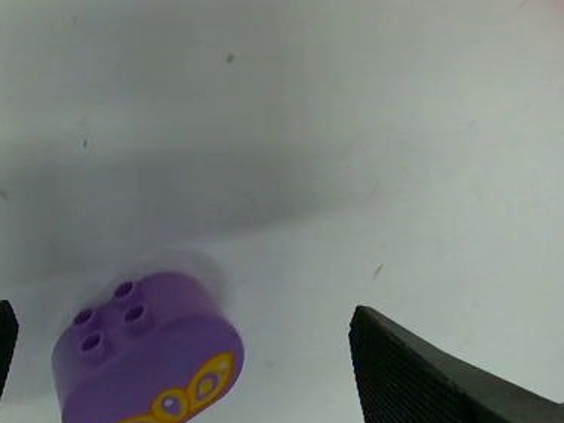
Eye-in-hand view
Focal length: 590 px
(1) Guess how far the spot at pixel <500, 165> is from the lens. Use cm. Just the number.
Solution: 25.3
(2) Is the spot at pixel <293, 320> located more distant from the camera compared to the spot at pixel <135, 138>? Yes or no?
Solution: Yes
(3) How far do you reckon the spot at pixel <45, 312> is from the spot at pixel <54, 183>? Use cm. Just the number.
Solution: 4.5
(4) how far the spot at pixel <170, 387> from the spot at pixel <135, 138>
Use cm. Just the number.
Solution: 7.9
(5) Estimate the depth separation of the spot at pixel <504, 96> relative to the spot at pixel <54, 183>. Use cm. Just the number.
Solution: 6.7
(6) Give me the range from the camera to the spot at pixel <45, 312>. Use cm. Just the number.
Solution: 18.6
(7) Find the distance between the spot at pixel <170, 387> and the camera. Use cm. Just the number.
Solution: 17.9
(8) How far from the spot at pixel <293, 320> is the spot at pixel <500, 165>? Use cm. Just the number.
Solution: 10.5
